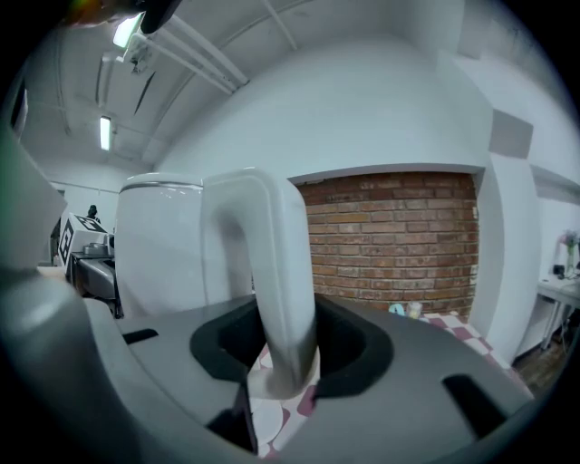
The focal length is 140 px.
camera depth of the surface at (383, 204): 62.0cm
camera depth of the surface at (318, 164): 65.2cm
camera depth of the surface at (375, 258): 62.5cm
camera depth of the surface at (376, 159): 52.5cm
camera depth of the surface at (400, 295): 54.7cm
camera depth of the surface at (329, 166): 62.6cm
